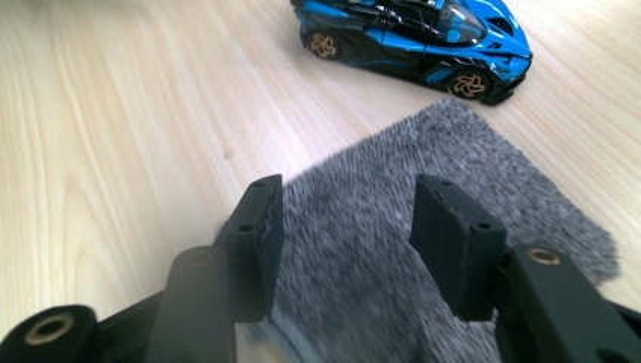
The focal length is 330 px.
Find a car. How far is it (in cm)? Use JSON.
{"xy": [416, 35], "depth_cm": 18.7}
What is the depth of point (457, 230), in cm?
7.6
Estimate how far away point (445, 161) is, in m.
0.176
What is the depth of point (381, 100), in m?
0.197
